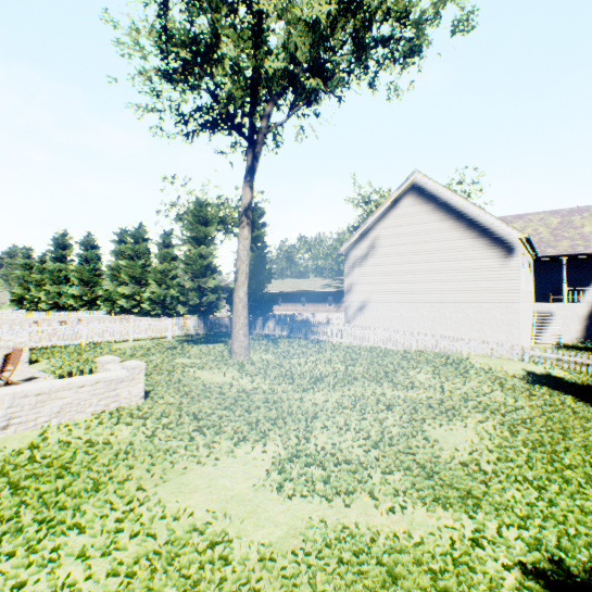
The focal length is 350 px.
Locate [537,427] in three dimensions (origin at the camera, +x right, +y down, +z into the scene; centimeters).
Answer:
(574, 312, 804)

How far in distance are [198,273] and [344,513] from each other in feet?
110

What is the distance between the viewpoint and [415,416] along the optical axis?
27.3 feet

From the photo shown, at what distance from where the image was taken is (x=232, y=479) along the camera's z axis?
17.9 feet

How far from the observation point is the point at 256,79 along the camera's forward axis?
13466mm

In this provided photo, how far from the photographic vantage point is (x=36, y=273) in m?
65.1

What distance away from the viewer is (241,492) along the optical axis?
16.8ft

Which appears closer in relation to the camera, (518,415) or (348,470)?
(348,470)

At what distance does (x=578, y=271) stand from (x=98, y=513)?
3188 centimetres

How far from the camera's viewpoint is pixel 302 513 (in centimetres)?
471

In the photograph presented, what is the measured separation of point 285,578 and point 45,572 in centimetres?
240

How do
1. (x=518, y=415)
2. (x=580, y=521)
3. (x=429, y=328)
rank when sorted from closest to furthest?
1. (x=580, y=521)
2. (x=518, y=415)
3. (x=429, y=328)

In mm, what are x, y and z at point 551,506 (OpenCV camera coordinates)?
(3831, 3156, 5078)

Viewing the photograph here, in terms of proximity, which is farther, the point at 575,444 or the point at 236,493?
the point at 575,444

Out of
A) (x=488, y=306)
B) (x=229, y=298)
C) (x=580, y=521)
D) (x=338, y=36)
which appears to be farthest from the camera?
(x=229, y=298)

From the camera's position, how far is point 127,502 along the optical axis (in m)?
4.73

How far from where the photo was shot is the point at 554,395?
10.5m

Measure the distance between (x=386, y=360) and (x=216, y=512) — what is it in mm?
11945

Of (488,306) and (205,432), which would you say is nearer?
(205,432)

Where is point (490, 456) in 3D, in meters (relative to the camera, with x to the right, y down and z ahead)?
(3.74, 3.08, 6.54)

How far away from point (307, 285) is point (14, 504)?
169ft

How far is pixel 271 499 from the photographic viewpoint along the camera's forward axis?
16.4ft

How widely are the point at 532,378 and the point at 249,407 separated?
35.5ft
